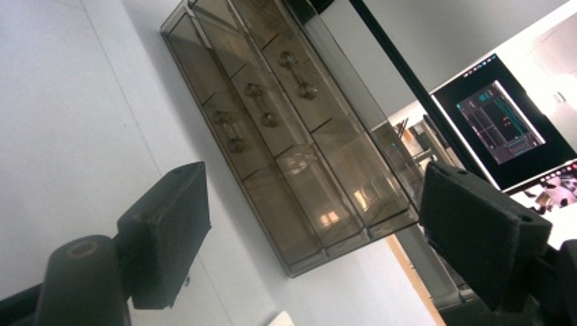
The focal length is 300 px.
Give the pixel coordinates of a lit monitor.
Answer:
(500, 122)

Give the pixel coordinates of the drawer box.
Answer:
(286, 128)

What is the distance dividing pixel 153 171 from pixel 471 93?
6.051 ft

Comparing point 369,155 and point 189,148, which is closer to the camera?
point 369,155

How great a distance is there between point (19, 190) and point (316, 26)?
10.93 inches

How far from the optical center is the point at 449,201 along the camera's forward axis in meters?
0.083

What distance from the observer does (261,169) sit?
0.218 m

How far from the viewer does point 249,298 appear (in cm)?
18.1

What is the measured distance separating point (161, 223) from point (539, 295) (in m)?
0.082

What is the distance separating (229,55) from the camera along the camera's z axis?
0.223 metres

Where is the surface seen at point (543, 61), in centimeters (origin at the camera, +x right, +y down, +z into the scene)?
(277.2, -109.2, 318.7)

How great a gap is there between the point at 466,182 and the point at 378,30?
123.1 centimetres

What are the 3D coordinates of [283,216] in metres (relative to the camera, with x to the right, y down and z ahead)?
(-0.003, 0.039, 0.213)

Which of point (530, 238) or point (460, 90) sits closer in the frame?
point (530, 238)

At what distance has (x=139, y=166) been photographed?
0.171 m

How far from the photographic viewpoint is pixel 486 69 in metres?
1.573

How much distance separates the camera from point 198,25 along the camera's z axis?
0.235 m

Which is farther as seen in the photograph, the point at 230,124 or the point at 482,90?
the point at 482,90

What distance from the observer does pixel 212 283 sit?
0.167 metres
